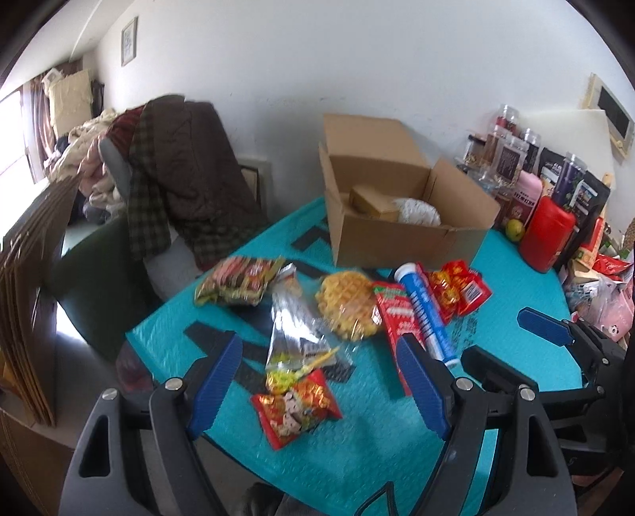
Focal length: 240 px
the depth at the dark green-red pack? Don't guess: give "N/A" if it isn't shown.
The camera is 24.9 centimetres from the dark green-red pack.
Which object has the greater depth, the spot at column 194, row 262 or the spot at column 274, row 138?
Looks like the spot at column 274, row 138.
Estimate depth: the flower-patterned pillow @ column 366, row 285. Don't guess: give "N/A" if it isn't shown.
N/A
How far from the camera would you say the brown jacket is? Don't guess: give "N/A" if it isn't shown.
Close to 65.4 centimetres.
